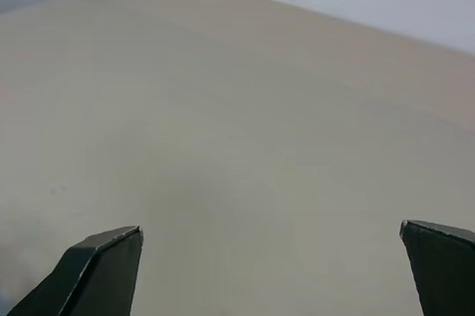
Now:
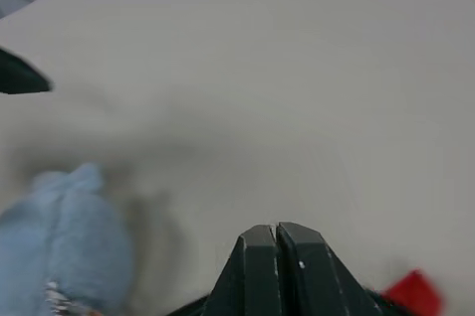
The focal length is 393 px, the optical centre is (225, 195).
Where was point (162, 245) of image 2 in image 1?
hidden
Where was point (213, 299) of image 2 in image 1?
on the gripper
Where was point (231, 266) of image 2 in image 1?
on the gripper
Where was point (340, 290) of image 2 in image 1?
on the gripper
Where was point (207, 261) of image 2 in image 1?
hidden
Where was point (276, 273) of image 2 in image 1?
on the gripper
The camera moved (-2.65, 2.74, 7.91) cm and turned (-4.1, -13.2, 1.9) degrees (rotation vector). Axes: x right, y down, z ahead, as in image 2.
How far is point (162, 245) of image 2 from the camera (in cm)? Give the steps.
Match in image 1: hidden, so can't triangulate
Depth ~ 24.4 cm
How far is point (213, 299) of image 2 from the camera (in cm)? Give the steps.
Match in image 1: it moves with the camera, so can't triangulate
Depth ~ 7.2 cm
